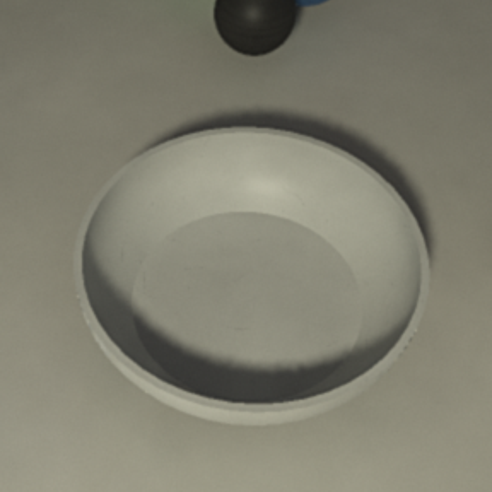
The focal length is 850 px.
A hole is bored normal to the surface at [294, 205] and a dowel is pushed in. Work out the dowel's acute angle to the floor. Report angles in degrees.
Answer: 49
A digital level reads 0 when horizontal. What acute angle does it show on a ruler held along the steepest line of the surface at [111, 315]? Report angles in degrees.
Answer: 48
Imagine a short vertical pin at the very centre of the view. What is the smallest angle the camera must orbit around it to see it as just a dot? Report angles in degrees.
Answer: 38
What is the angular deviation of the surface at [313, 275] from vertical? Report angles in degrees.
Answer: 90
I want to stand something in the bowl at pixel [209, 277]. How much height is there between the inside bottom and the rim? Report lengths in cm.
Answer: 3
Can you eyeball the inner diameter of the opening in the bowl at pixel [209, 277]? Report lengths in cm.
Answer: 13
